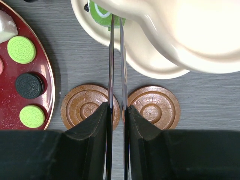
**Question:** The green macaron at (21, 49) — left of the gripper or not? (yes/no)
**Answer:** Yes

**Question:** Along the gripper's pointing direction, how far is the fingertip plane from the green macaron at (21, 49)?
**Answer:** Something like 12.1 cm.

